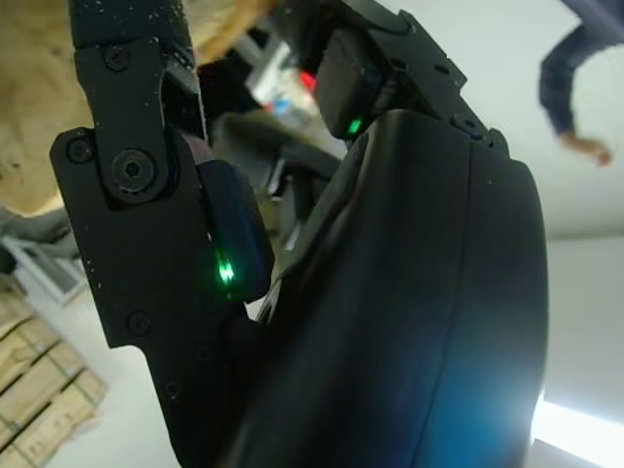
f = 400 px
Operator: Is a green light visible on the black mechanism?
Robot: Yes, green lights are visible on it.
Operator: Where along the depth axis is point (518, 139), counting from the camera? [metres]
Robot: That's 2.65 m.
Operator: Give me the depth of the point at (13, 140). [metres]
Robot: I'd estimate 0.11 m.
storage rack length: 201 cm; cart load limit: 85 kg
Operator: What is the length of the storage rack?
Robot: 201 cm
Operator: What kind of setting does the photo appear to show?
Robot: The photo appears to show a bright indoor space with pale surfaces and a blurred, cluttered background.
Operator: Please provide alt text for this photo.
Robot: A close view of a black robotic gripper with glowing green lights, set against a blurred indoor background.
